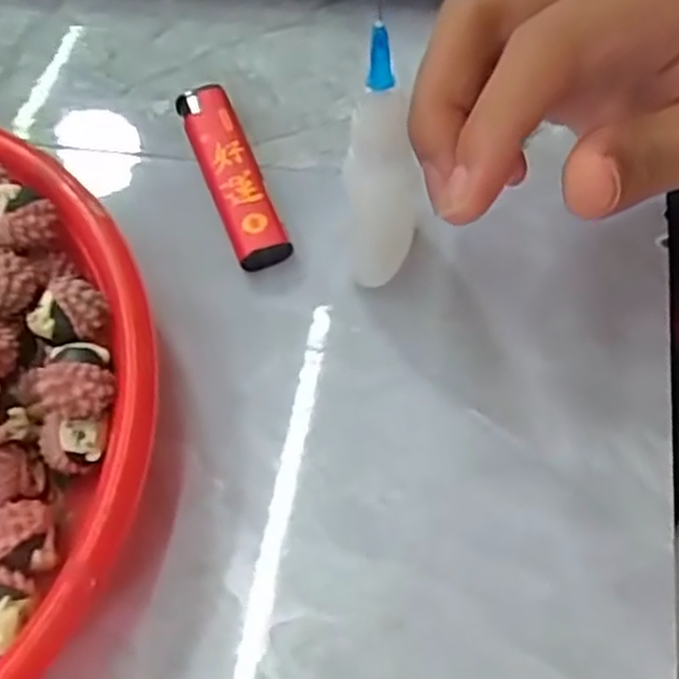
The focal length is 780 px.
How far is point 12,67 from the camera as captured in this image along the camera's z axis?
0.318 metres

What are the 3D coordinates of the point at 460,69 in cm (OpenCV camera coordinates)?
(2.9, -6.5, 19.4)

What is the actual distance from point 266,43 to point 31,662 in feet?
0.798

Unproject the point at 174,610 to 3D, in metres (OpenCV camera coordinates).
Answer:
(-0.044, 0.073, 0.206)

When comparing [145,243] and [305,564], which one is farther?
[145,243]

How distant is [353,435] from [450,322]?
2.02 inches

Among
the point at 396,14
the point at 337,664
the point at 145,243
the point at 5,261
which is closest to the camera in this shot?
the point at 337,664

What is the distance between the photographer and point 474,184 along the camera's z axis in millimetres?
181

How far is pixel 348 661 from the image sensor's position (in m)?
0.200

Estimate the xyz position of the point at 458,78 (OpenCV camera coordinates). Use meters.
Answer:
(0.028, -0.063, 0.194)

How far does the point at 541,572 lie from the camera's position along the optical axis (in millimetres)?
209

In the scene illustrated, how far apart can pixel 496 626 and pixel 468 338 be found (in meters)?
0.089

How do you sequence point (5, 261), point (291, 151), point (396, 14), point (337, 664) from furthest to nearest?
point (396, 14), point (291, 151), point (5, 261), point (337, 664)

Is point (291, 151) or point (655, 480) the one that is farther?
point (291, 151)

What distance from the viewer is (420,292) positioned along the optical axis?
25.7 centimetres

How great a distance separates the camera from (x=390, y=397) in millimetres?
238

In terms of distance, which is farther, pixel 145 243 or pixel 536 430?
pixel 145 243

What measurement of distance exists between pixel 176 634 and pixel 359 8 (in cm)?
24.9

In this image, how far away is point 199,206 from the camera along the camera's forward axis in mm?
275

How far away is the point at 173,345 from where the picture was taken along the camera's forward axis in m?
0.242

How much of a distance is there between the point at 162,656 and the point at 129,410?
0.065 metres

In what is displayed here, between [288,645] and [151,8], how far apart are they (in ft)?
0.855

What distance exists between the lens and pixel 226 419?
0.236 metres
